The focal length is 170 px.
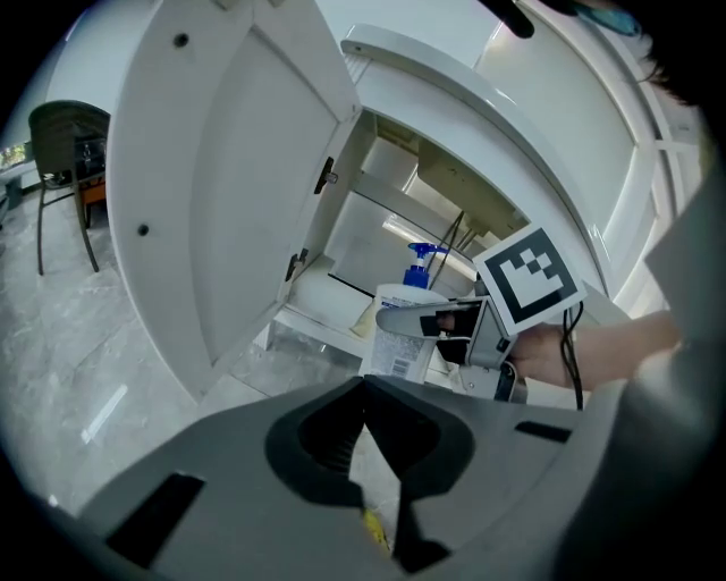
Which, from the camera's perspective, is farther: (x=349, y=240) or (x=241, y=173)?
(x=349, y=240)

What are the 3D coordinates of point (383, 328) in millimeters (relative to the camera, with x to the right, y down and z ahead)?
(24, 42, 187)

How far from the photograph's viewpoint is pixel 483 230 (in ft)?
1.57

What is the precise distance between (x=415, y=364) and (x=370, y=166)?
0.71 m

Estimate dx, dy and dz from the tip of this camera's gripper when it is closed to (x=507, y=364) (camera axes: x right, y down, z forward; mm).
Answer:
(117, 10, 5)

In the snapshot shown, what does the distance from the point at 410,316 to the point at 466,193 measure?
389mm

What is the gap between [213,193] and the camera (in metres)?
0.09

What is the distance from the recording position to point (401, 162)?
579mm

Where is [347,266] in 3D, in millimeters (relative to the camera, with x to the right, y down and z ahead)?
(-74, -124, 838)

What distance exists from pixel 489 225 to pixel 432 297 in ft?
1.49

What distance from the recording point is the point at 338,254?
80.7 cm

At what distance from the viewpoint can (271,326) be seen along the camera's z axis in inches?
17.90

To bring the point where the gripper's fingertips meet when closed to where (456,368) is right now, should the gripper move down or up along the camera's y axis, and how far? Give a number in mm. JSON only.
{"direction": "down", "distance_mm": 191}

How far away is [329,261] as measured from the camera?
0.70 metres

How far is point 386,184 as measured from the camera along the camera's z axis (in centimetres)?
61.0

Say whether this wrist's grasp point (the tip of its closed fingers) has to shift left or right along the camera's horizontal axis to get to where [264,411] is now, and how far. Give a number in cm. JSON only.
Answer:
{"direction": "left", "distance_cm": 4.9}

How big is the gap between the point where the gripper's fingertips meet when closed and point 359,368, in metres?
0.56

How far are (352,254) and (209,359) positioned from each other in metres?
0.70

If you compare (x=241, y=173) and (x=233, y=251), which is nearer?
(x=241, y=173)

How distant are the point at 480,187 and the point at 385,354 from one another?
1.220 feet

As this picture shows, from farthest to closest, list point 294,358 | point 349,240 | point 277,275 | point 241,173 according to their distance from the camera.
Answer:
point 349,240
point 294,358
point 277,275
point 241,173

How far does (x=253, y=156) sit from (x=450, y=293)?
2.929 feet

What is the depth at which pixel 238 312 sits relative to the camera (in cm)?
21.2

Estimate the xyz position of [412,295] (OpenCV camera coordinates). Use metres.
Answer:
(0.057, 0.005, 0.191)

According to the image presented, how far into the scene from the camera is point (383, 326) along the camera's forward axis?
7.36 inches

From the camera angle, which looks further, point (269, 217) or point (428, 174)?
point (428, 174)

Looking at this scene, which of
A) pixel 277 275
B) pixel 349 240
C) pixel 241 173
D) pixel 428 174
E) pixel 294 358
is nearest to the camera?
pixel 241 173
